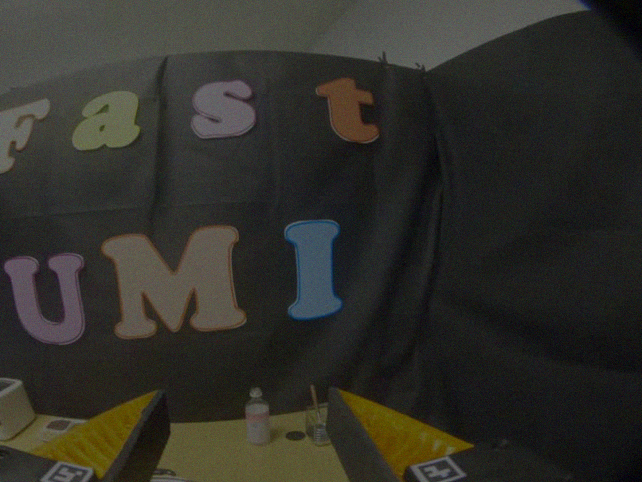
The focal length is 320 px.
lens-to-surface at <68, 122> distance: 701mm
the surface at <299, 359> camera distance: 884mm
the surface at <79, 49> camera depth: 776mm
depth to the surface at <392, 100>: 1008mm
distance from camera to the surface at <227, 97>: 878mm
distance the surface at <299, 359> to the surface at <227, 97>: 952mm
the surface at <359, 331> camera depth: 919mm
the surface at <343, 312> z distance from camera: 927mm
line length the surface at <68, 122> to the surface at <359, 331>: 1208mm
